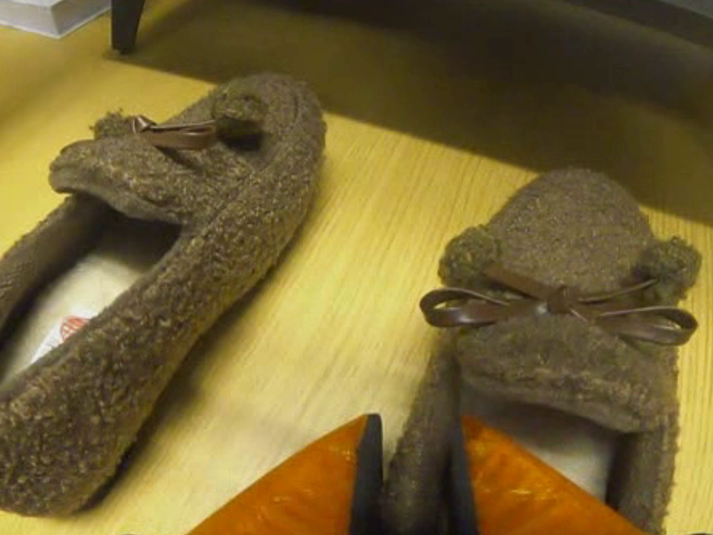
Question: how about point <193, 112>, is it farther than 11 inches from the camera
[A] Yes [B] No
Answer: [B]

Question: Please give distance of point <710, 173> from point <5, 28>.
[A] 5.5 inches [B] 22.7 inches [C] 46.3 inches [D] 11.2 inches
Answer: [B]

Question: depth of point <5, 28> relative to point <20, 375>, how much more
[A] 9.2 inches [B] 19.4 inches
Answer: [A]

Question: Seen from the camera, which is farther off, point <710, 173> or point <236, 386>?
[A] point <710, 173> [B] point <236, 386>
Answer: [A]

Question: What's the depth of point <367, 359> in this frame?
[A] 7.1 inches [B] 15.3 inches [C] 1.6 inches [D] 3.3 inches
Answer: [A]

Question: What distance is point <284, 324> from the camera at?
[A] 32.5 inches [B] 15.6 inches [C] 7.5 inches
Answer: [C]

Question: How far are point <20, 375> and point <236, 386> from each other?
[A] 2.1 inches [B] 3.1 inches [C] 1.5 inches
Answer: [B]

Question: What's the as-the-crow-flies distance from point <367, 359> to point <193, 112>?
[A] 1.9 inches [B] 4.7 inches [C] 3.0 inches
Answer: [B]

